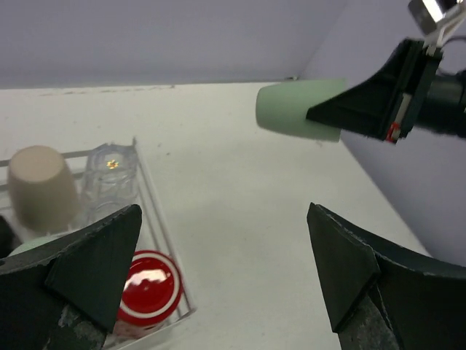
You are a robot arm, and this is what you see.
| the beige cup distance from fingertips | 271mm |
